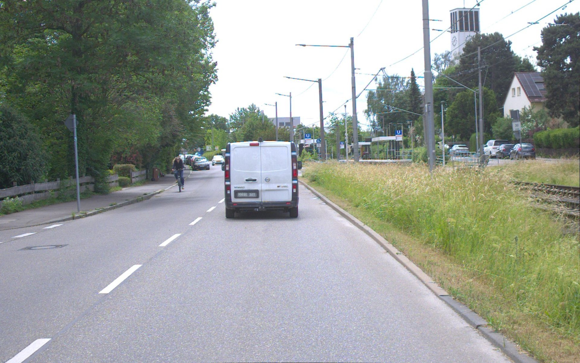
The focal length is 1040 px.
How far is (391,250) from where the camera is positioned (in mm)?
16323

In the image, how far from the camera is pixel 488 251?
13.1 meters

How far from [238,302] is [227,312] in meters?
0.72

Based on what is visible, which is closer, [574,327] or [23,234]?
[574,327]

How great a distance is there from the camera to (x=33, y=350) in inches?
321

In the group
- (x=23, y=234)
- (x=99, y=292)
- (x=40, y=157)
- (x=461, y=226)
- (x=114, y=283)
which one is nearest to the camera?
(x=99, y=292)

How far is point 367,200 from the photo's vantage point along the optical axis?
29.6 meters

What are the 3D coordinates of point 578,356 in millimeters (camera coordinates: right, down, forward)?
(2103, 1280, 7482)

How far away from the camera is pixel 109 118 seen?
4367 cm

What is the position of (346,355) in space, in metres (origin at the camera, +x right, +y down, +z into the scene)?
(0.45, 1.36, 7.95)

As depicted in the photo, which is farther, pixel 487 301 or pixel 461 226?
pixel 461 226

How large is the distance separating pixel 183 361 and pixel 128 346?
30.6 inches

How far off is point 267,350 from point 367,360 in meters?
0.88

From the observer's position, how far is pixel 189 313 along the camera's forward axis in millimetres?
10167

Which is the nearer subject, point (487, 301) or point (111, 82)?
point (487, 301)

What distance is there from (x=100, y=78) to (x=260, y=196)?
69.8 feet

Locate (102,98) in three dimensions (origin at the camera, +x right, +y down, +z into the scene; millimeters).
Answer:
(-7863, -3346, 43904)

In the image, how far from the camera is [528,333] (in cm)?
855

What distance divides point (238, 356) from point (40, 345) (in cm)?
169

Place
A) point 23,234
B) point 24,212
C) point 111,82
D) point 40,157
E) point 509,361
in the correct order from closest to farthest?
point 509,361
point 23,234
point 24,212
point 40,157
point 111,82

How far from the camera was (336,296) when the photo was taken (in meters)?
11.2

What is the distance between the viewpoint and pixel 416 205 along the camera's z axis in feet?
61.2

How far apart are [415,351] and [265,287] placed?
4.03m
